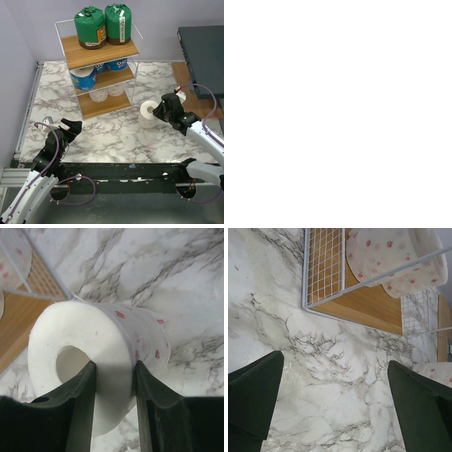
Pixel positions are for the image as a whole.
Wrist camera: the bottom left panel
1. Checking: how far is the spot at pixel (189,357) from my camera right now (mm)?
242 mm
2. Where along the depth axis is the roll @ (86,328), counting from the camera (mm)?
134 mm
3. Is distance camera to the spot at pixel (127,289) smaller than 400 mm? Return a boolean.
True
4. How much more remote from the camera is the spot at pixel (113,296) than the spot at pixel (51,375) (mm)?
125 mm
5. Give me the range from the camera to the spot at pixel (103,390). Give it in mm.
136 mm
